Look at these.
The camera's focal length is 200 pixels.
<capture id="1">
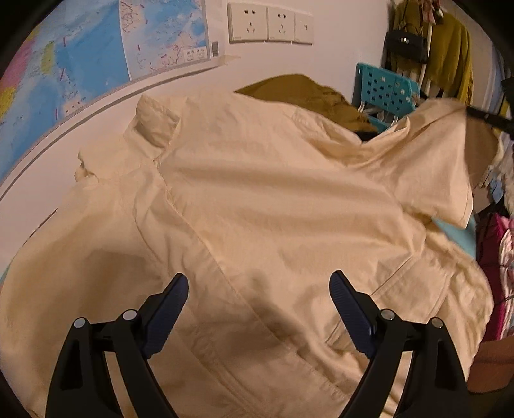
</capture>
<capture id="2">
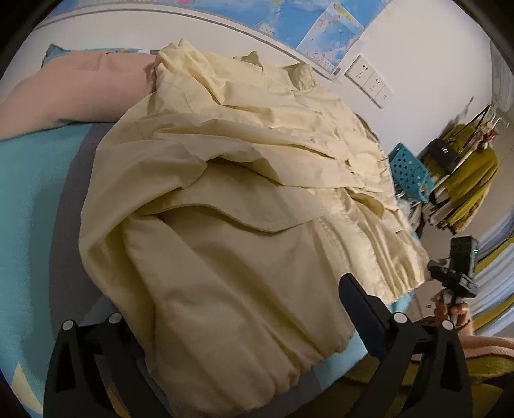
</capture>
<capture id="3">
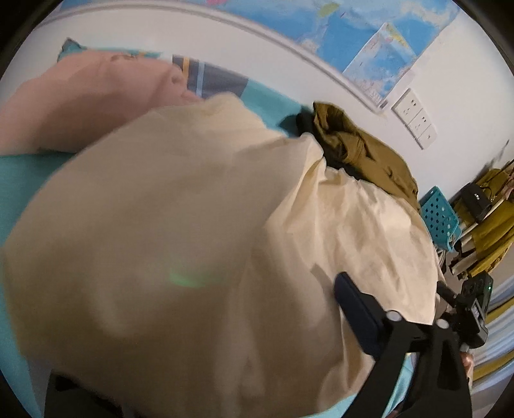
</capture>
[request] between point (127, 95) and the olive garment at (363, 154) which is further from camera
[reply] the olive garment at (363, 154)
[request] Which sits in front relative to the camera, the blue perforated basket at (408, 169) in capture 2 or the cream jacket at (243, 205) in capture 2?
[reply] the cream jacket
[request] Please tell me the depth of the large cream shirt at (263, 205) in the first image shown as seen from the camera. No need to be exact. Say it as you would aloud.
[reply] one hundred seventy-eight millimetres
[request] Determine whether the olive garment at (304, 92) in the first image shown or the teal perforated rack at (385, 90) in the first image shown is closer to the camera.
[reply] the olive garment
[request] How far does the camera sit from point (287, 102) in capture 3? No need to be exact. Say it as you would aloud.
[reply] three hundred thirty-four millimetres
